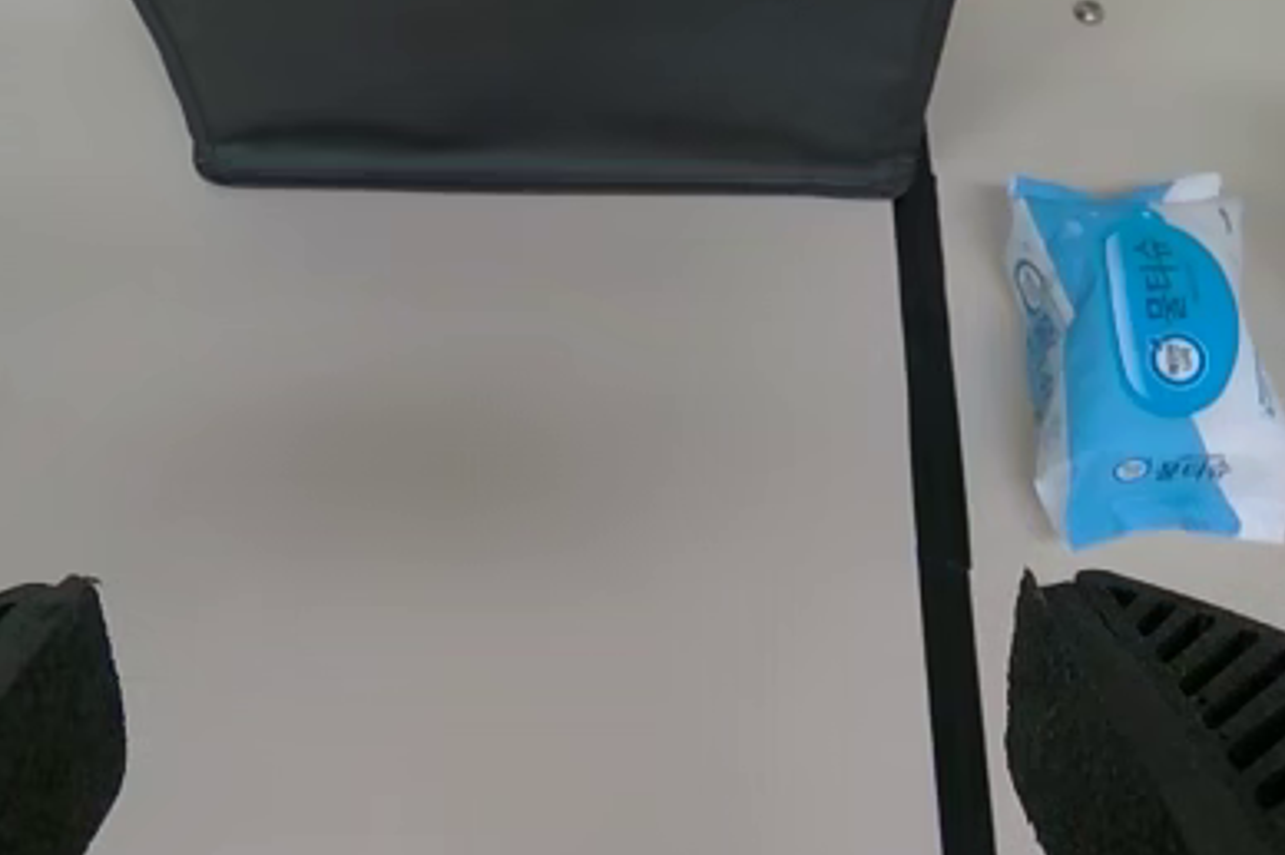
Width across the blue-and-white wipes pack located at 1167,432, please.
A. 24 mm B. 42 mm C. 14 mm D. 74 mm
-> D
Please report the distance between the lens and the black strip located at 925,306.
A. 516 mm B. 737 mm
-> A
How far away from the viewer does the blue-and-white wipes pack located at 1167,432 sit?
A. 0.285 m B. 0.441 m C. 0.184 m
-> B
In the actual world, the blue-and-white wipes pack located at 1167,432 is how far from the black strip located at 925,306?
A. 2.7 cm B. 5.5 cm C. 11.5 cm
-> C
